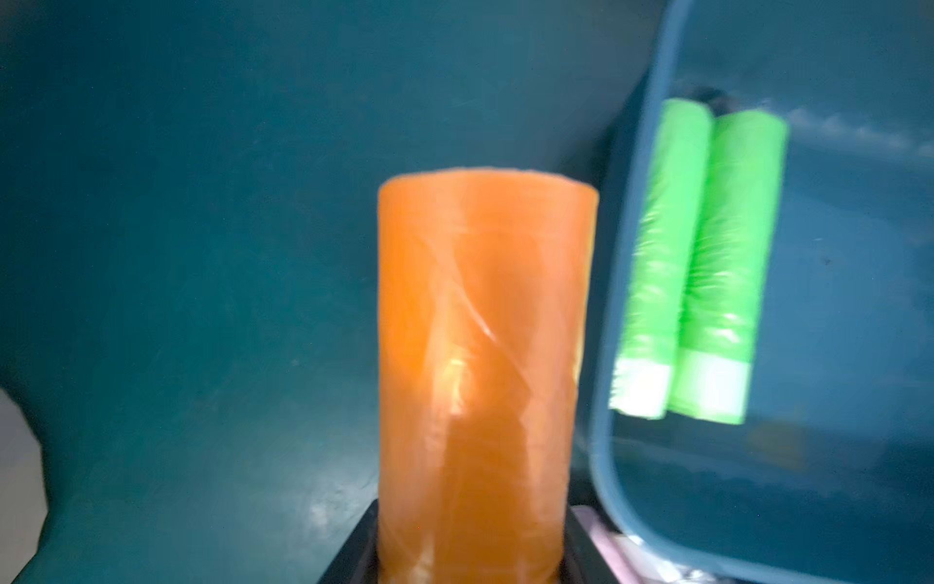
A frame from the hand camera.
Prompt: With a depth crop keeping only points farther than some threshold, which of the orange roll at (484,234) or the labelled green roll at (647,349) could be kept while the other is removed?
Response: The labelled green roll.

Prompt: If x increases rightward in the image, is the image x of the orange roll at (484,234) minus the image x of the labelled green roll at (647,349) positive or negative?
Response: Negative.

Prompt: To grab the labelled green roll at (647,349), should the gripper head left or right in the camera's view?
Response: Right.

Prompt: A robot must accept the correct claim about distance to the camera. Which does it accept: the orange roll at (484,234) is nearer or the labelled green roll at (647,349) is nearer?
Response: The orange roll is nearer.

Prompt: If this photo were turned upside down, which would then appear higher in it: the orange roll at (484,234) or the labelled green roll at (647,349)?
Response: The labelled green roll.

